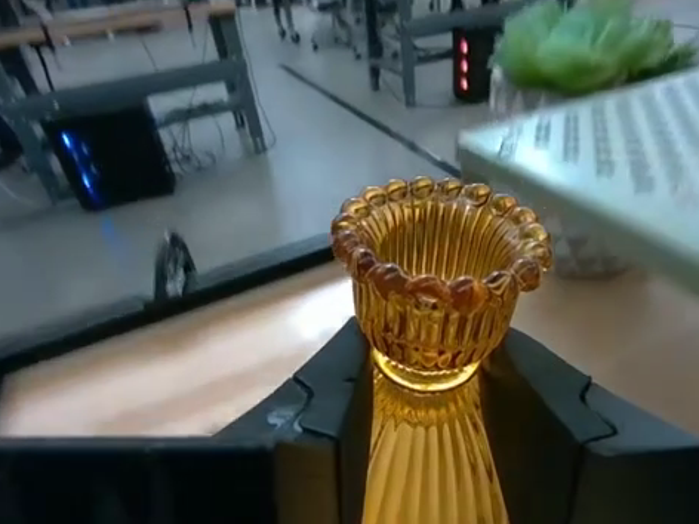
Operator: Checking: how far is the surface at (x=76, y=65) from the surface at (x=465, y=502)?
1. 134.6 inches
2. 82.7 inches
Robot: 1
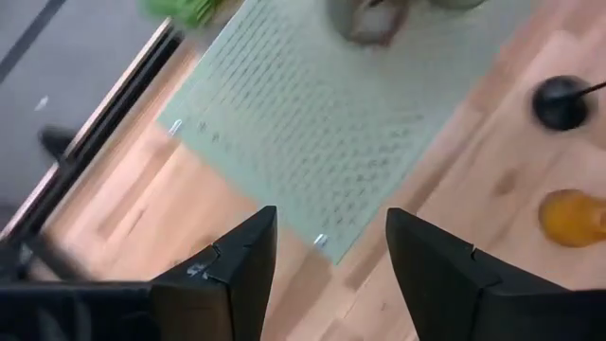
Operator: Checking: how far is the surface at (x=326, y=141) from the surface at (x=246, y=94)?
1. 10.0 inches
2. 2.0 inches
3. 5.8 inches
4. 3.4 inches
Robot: 4
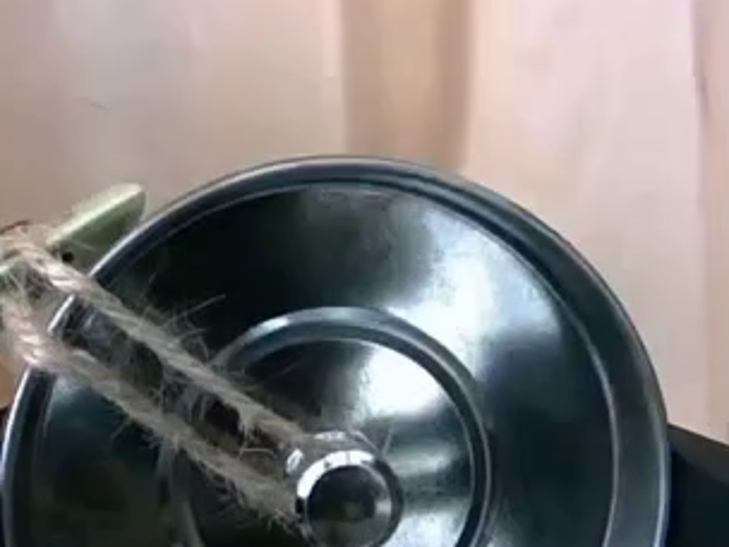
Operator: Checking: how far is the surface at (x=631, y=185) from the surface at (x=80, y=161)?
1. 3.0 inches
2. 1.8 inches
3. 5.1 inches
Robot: 3
